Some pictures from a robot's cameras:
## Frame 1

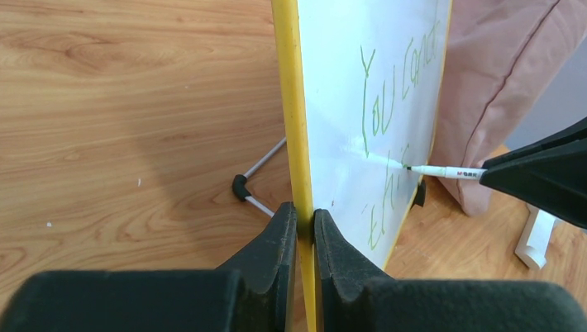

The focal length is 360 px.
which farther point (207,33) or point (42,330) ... point (207,33)
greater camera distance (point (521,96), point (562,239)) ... point (562,239)
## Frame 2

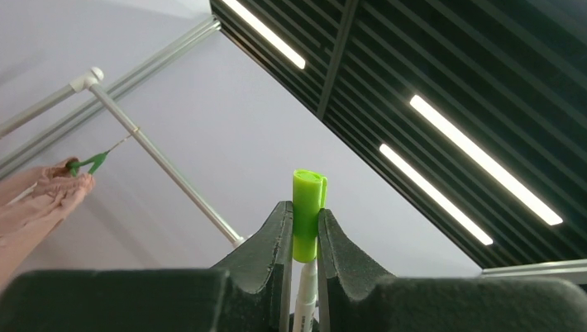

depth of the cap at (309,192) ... 13 cm
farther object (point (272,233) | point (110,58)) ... point (110,58)
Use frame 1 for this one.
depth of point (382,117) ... 21 cm
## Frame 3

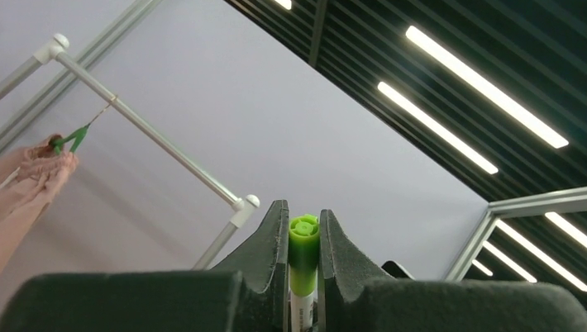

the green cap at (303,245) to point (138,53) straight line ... 94 cm
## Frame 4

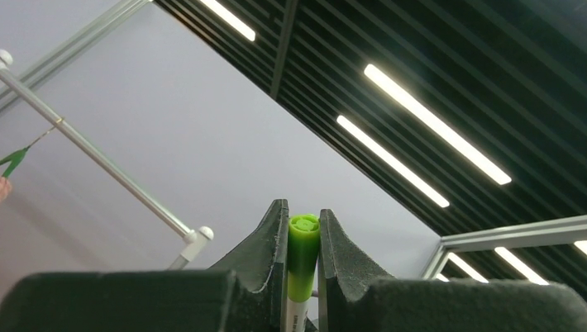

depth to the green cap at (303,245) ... 12 cm
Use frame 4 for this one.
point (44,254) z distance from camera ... 74 cm
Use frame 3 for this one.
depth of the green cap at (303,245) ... 12 cm
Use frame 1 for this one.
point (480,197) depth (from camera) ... 46 cm
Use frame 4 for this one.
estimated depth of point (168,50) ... 92 cm
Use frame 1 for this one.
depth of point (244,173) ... 33 cm
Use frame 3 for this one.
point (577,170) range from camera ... 211 cm
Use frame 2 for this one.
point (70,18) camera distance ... 73 cm
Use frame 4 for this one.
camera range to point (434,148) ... 244 cm
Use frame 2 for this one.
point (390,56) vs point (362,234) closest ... point (362,234)
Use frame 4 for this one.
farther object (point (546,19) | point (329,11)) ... point (329,11)
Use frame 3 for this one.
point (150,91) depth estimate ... 89 cm
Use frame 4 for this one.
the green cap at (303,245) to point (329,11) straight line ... 237 cm
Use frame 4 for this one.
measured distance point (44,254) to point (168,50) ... 54 cm
